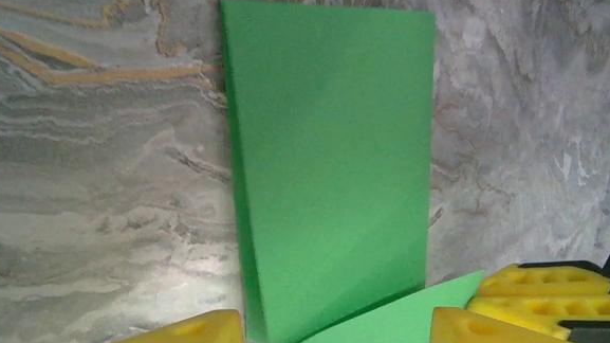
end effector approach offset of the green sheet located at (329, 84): 6 centimeters
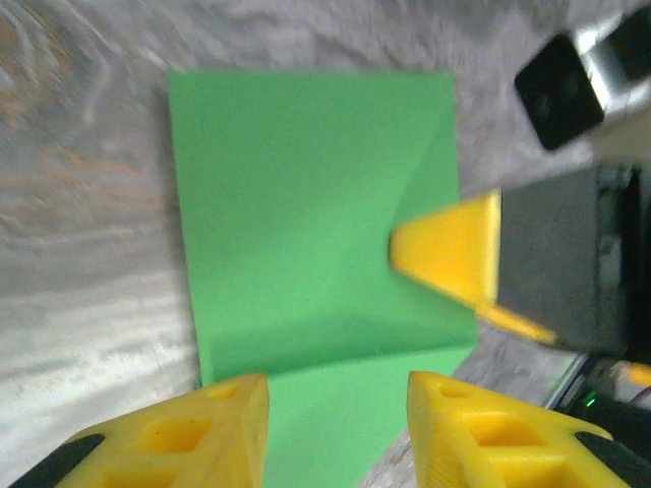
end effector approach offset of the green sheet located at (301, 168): 7 centimeters
